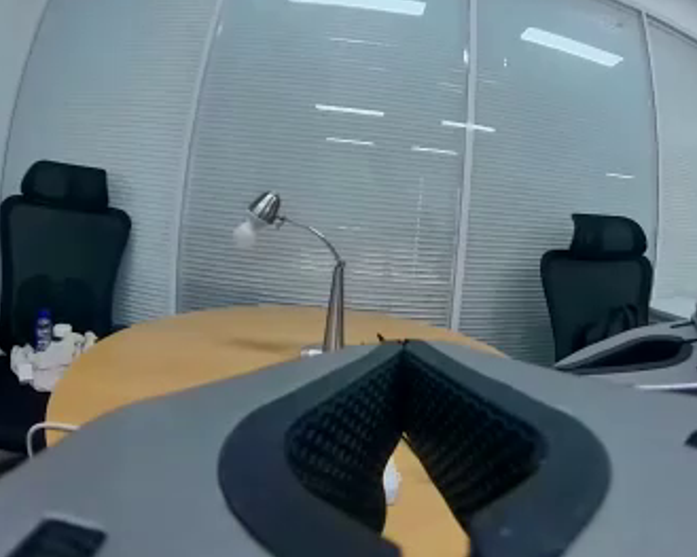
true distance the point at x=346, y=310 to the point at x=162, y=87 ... 1184 mm
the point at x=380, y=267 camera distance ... 1222 mm
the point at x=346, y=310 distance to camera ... 1228 mm
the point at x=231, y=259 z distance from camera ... 1233 mm
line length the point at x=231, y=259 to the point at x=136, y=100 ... 803 mm
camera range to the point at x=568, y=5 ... 946 mm
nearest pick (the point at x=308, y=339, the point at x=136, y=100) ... The point at x=308, y=339
